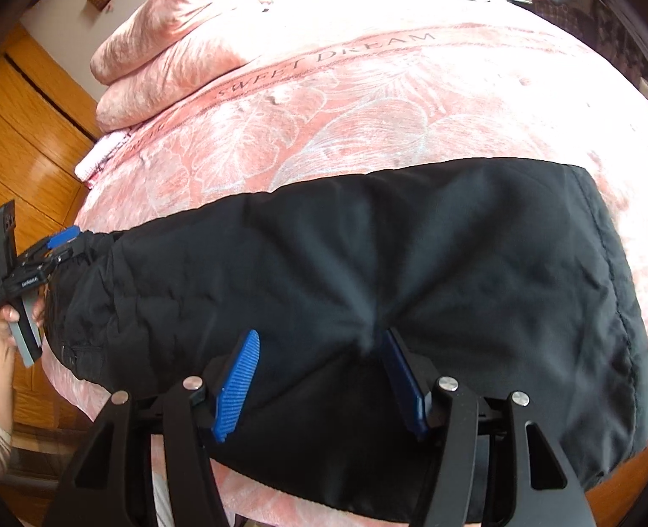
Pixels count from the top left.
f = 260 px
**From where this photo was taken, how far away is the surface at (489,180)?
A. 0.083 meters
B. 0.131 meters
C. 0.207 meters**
B.

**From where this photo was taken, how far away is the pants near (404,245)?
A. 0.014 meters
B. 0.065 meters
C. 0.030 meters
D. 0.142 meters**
D.

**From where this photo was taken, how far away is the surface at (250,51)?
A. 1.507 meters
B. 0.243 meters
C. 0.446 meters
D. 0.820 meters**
C.

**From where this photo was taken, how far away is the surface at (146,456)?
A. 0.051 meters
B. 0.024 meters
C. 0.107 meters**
A.

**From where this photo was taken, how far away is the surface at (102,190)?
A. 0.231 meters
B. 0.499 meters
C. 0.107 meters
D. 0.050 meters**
B.

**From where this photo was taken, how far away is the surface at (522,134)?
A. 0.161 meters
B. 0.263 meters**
A.

